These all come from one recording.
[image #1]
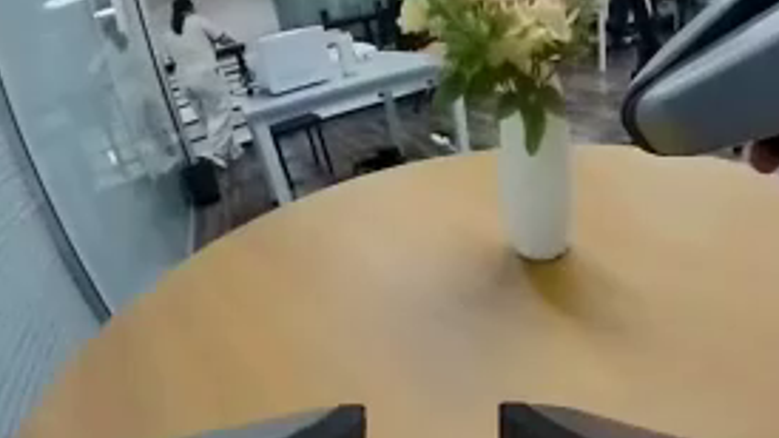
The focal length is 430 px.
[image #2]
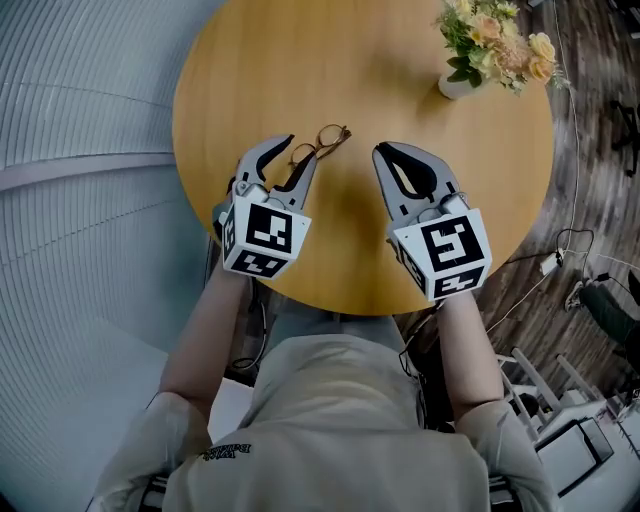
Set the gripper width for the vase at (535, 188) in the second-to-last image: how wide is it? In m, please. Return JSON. {"estimate_m": 0.077}
